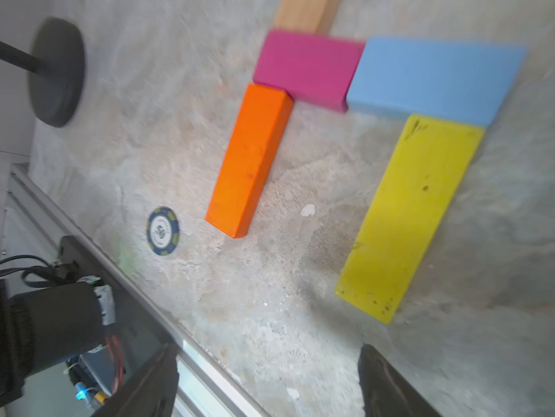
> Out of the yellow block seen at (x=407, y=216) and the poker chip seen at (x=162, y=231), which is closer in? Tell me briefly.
It's the yellow block.
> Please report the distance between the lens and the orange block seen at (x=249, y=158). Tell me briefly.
Maybe 14.8cm.
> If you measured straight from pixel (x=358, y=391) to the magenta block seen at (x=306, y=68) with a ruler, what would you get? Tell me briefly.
They're about 17.1cm apart.
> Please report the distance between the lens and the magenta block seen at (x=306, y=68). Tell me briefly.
Somewhere near 13.4cm.
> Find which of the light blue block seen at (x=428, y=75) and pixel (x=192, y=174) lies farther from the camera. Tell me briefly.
Pixel (x=192, y=174) is deeper.
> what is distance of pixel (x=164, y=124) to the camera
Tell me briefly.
Maybe 20.7cm.
